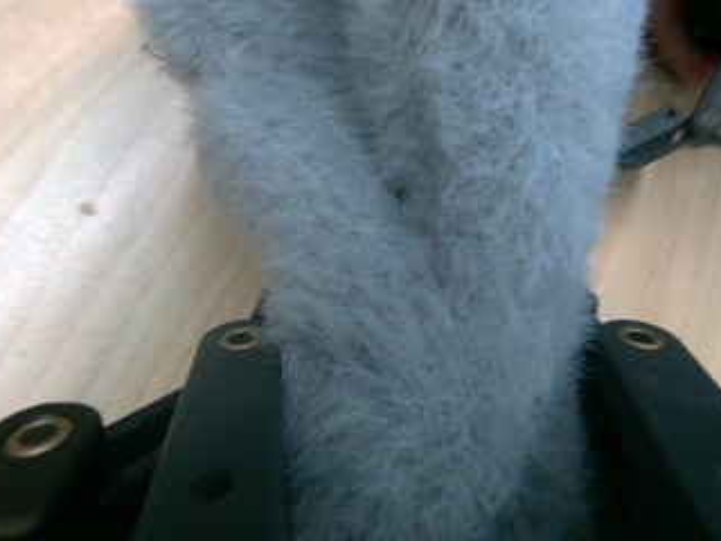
The spot at column 165, row 253 is how far from the camera?
141 millimetres
Does the sock seen at column 431, row 260 appear deeper in the image than the spot at column 174, row 233? (yes/no)
No
At what distance from the camera does the wooden table seen at column 48, row 213 appear?
136 millimetres
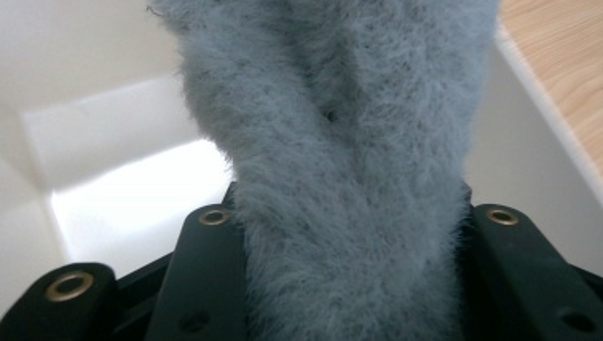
The spot at column 488, row 258 is how far from the camera?
65 millimetres
Does the spot at column 209, row 198 appear deeper in the image than the spot at column 495, row 220? (yes/no)
Yes
At what distance from the camera does the spot at column 80, row 319 appear?
52 millimetres
